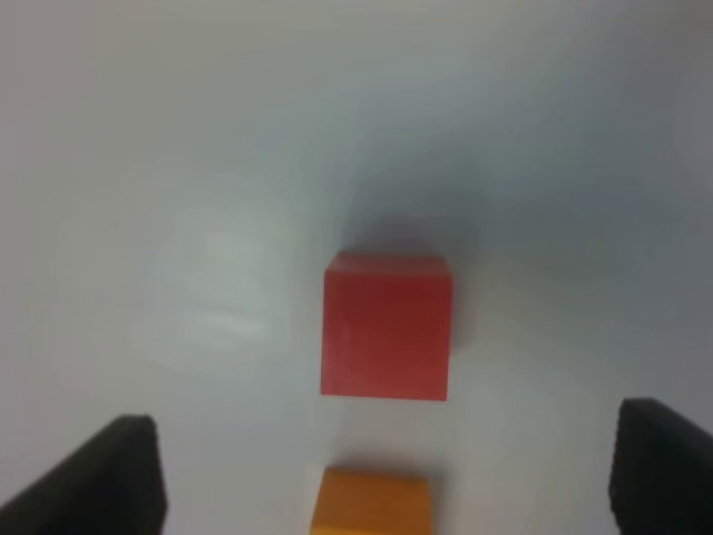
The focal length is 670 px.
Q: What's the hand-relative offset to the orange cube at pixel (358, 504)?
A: 0.3 cm left, then 9.0 cm down, then 8.7 cm forward
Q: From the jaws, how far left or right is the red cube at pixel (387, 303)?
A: 0.6 cm right
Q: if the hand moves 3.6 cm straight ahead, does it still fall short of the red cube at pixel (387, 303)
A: yes
